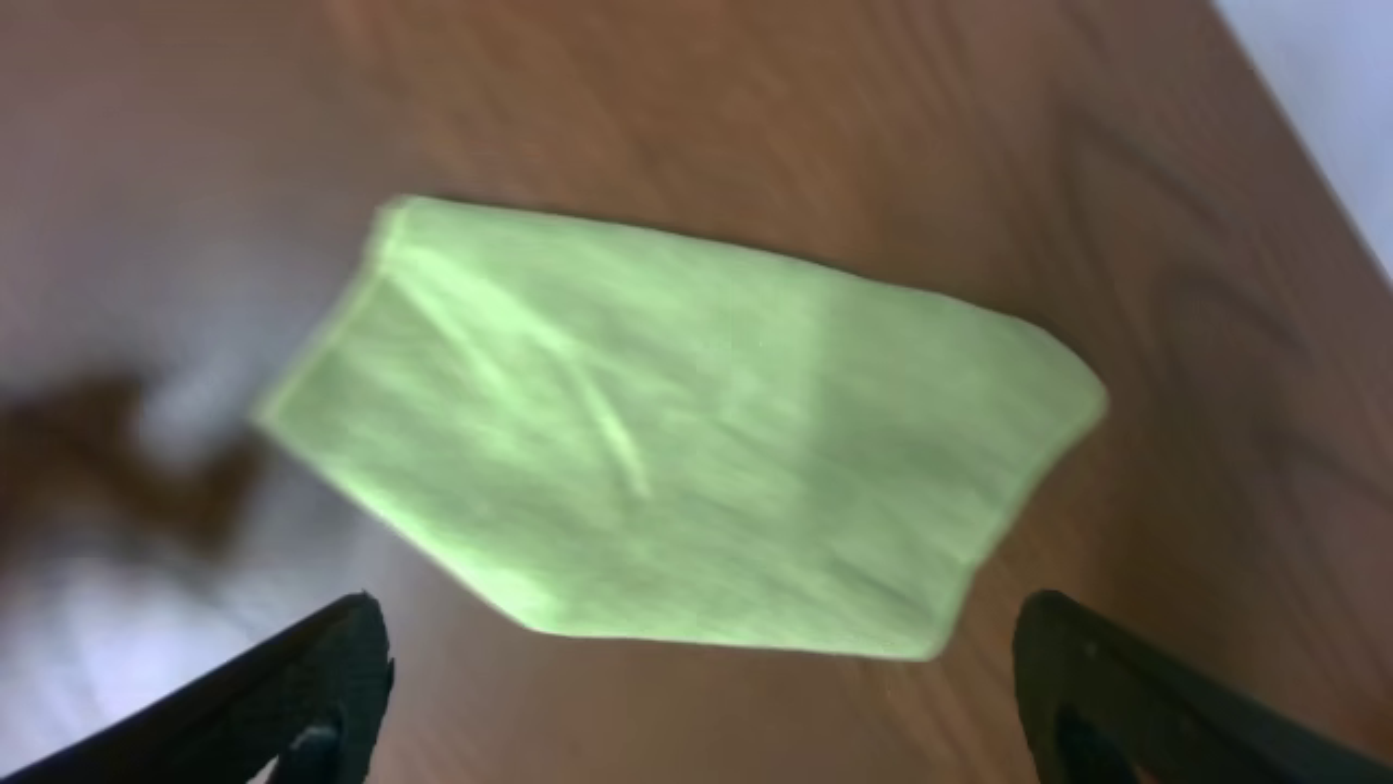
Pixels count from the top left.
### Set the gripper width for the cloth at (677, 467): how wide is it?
17.9 cm

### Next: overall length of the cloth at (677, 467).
33.6 cm

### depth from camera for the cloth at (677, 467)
31.5 cm

